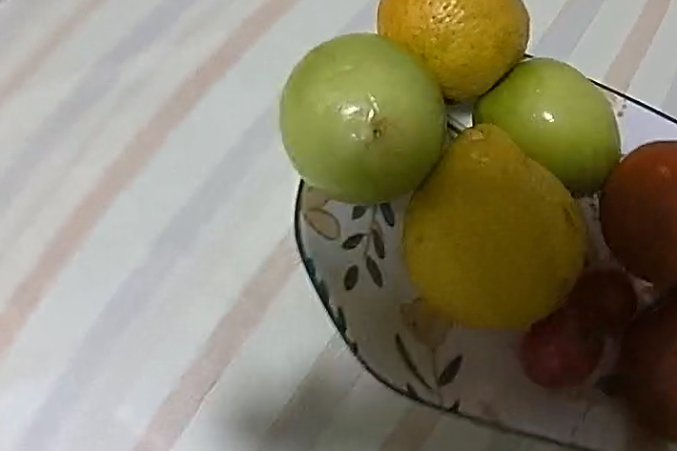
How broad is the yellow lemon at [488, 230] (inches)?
About 2.3 inches.
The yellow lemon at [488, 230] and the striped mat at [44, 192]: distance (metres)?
About 0.183 metres.
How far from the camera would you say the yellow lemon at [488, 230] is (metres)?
About 0.170 metres.
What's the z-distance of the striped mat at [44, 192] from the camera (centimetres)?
About 21.6 centimetres.
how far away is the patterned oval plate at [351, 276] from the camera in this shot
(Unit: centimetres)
About 21.0 centimetres.
